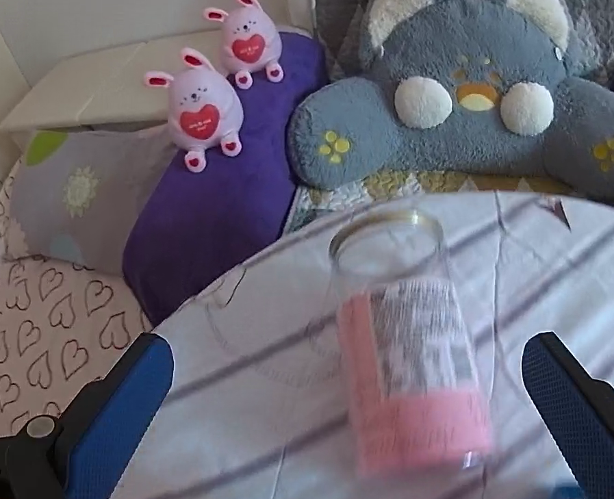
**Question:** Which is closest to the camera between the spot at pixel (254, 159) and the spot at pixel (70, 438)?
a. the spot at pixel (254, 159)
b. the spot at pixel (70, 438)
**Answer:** b

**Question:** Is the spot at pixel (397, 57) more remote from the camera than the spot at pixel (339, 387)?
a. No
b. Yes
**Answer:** b

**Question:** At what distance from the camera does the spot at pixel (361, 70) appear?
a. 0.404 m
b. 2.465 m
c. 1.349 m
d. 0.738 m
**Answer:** d

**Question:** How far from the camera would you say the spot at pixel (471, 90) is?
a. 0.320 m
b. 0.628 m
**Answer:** b

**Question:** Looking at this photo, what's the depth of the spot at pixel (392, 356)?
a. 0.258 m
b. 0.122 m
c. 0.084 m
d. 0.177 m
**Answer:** d

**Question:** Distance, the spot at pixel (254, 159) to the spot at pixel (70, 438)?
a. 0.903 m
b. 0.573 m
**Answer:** b

